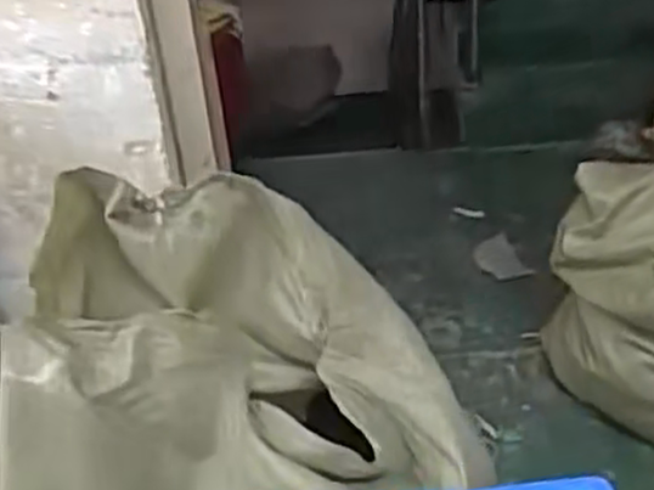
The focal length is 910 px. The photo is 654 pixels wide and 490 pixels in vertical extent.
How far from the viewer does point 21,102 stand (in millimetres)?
1624

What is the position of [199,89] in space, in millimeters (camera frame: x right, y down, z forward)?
(-221, -273, 1627)

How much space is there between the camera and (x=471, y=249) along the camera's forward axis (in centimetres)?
244.4

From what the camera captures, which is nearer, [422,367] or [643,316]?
[422,367]

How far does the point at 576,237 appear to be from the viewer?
1636 millimetres

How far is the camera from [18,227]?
1.806 meters

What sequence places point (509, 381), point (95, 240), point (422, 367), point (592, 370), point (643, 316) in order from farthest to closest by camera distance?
point (509, 381), point (592, 370), point (643, 316), point (95, 240), point (422, 367)

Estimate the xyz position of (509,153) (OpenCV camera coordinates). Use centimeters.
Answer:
(56.7, -28.2, 277.5)

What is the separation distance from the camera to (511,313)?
2.196m

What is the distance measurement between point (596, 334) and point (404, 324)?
2.847ft

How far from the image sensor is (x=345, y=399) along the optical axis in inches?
34.77

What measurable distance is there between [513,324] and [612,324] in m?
0.591

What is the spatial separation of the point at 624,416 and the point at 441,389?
3.266ft

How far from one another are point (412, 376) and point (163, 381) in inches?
9.98

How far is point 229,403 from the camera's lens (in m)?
0.940

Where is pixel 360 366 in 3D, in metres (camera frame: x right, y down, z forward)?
(0.033, 0.117, 0.873)

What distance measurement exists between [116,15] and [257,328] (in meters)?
0.750

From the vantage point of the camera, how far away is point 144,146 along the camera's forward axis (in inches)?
64.17

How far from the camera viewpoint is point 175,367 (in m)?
0.933

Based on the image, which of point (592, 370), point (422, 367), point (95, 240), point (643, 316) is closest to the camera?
point (422, 367)

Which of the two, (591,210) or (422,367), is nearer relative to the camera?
(422,367)

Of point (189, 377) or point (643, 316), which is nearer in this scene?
point (189, 377)

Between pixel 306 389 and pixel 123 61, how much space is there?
0.775m
